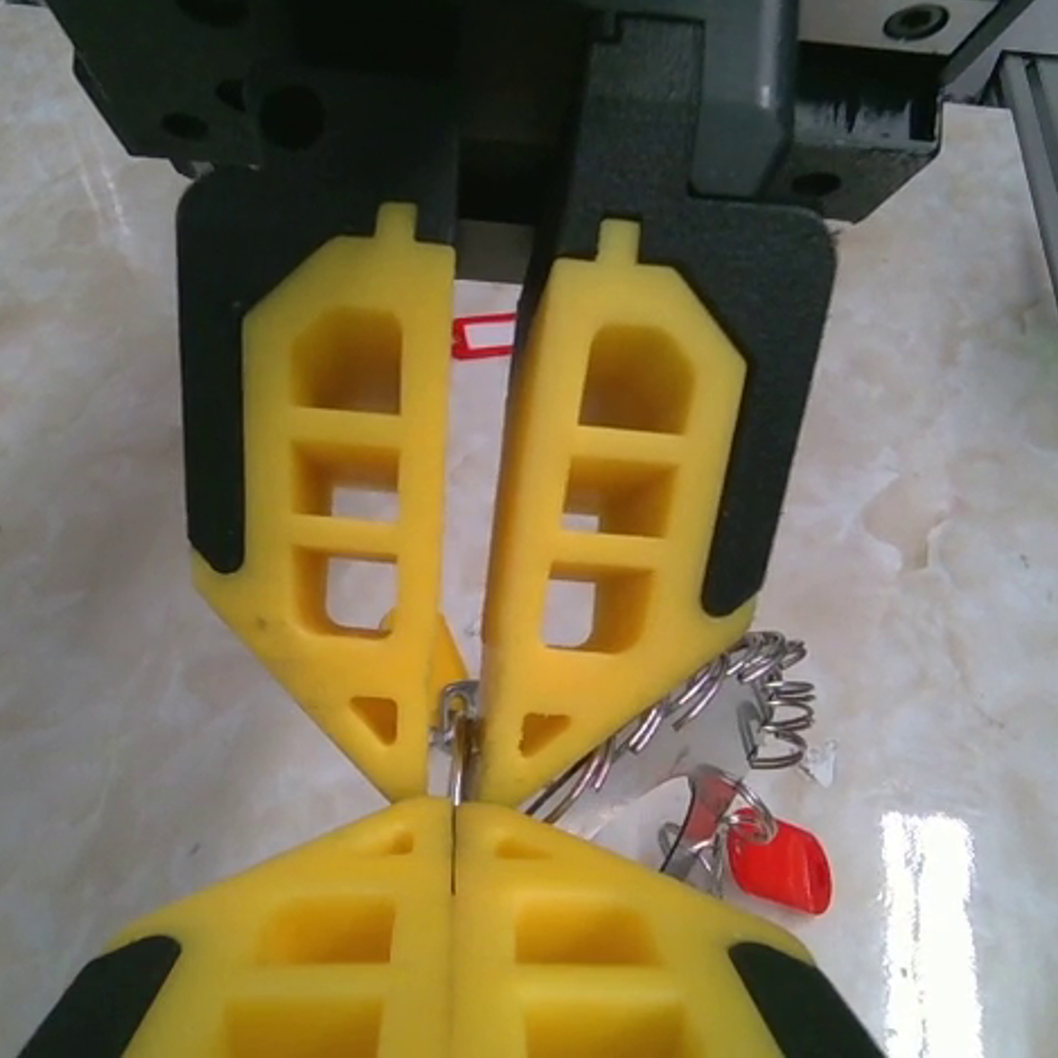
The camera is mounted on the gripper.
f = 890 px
Width across the red tag @ x=779, y=860, please. Report lengths in m.
Just about 0.029 m.
How far does the camera sit from the red tag @ x=779, y=860? Report lengths in m.
Its depth is about 0.236 m.
